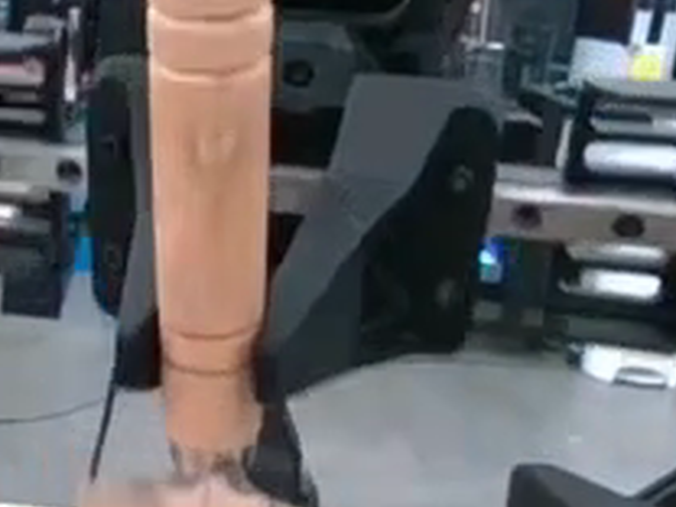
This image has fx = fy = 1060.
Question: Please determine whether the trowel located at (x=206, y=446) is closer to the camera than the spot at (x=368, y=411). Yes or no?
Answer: Yes.

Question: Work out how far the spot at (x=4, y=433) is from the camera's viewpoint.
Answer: 284.0 cm or so.

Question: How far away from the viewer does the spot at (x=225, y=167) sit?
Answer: Roughly 14.4 cm from the viewpoint.

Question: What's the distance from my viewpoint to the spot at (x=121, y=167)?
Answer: 21.5 cm or so.

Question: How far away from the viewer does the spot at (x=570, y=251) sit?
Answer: It's 23.9 cm away.

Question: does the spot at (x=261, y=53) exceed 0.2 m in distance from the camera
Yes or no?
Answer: No.

